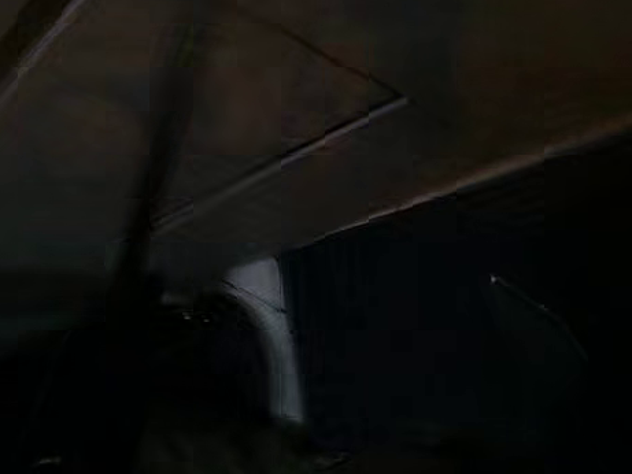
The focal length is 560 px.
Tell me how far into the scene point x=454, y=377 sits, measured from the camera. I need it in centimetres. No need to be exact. approx. 72 cm
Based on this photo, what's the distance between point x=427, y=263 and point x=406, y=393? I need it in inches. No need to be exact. approx. 7 in
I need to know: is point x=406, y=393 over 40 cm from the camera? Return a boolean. true
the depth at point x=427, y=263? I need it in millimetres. approx. 746 mm
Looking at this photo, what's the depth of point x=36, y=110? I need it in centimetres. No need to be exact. approx. 32 cm
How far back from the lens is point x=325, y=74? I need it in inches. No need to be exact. approx. 14 in
